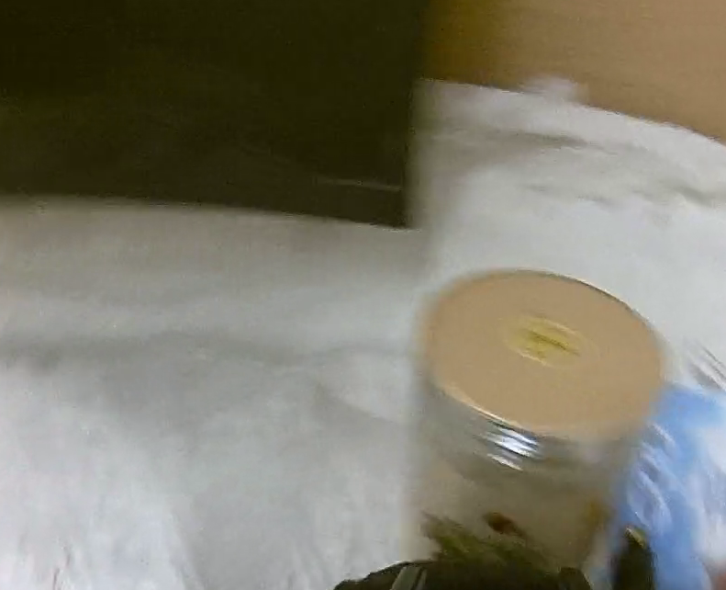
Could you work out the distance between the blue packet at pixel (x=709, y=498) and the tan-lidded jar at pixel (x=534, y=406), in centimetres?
roughly 13.8 cm
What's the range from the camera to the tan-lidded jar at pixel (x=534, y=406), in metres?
roughly 0.164 m
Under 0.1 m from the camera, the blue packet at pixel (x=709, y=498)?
nope
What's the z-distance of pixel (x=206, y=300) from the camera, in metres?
roughly 0.302 m
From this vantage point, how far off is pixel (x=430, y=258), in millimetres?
roughly 307 mm
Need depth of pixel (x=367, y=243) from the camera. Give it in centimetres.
roughly 30.5 cm
